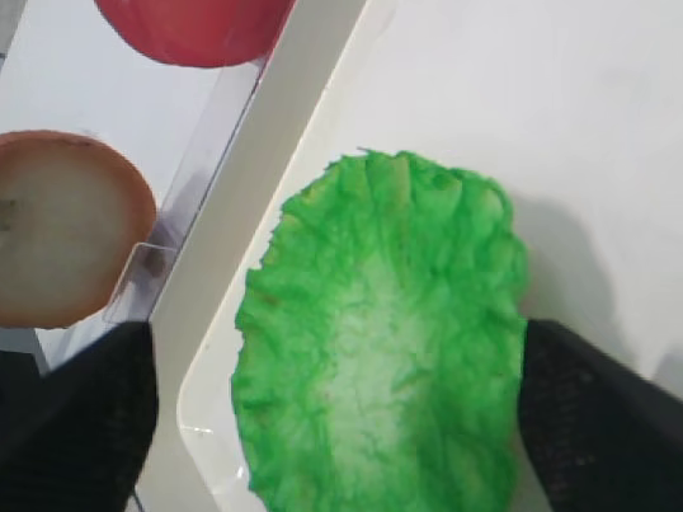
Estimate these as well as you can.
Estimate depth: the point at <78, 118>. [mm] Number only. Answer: 433
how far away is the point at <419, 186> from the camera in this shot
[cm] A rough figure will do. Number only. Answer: 15
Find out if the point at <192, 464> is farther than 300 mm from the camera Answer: no
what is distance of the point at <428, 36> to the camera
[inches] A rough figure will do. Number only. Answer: 8
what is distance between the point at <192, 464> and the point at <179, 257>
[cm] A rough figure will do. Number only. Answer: 9
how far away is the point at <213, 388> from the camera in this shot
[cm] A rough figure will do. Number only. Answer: 26
